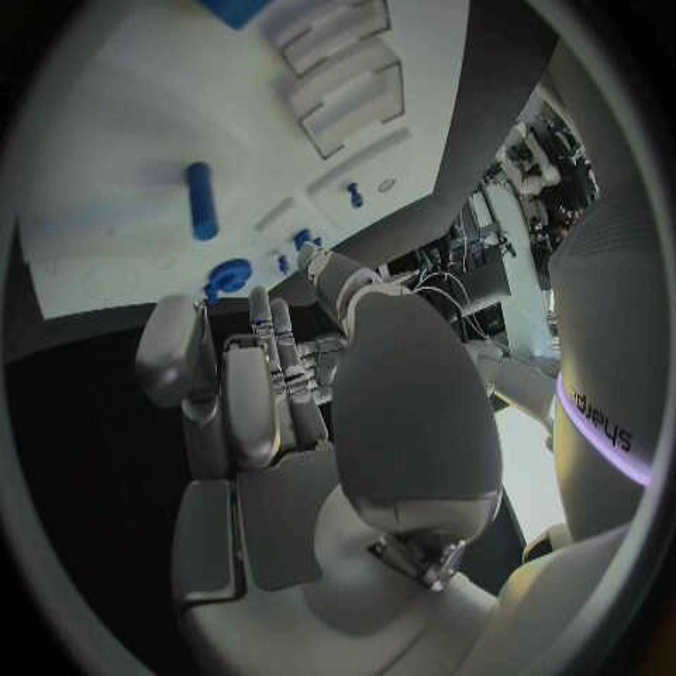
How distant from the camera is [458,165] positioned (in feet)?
0.650

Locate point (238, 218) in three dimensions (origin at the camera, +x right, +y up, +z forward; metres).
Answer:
(-0.092, 0.093, 0.159)

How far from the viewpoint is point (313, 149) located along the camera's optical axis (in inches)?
4.85

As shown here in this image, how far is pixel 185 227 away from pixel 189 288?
0.116 metres

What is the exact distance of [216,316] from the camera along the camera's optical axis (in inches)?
15.41

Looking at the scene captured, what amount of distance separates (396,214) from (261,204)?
24.4 cm

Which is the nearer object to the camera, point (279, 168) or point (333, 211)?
point (279, 168)

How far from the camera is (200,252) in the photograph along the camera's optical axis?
17.1 cm

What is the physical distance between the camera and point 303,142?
0.114 m

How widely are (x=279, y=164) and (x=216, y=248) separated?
4.28 inches

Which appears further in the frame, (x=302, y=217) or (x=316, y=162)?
(x=302, y=217)

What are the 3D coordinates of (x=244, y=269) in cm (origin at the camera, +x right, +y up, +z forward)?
(-12.1, 7.5, 23.7)

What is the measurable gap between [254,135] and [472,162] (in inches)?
11.99

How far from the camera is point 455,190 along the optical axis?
274mm

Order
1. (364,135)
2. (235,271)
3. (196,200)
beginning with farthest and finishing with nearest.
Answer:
(235,271)
(364,135)
(196,200)

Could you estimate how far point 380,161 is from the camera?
6.04 inches

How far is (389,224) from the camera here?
0.335 m

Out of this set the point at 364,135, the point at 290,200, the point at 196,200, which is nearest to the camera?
the point at 196,200

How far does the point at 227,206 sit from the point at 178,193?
0.047 metres

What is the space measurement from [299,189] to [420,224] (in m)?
0.355

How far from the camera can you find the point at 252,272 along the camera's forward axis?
284 millimetres

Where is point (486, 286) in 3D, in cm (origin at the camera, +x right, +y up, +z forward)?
(119.4, 31.8, 116.6)

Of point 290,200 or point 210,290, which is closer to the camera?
point 290,200
